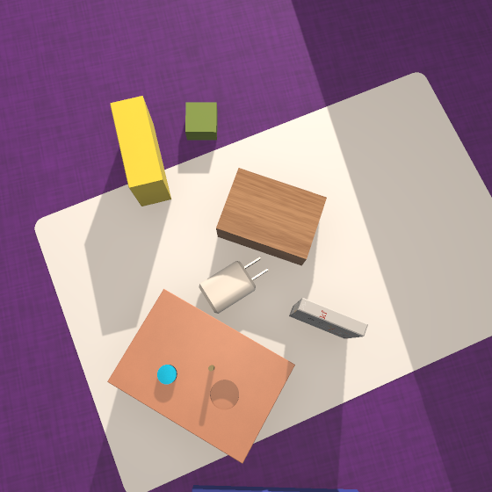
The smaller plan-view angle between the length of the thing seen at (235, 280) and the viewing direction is 54°.
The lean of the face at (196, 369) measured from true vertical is 90°.
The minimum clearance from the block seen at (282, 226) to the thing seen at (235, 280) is 7 millimetres.
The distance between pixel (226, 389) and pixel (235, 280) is 95 millimetres.
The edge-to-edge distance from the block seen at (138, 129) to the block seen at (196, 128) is 29 millimetres.
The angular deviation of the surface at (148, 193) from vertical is 0°.
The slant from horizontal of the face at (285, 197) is 0°.
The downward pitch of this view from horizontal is 78°.
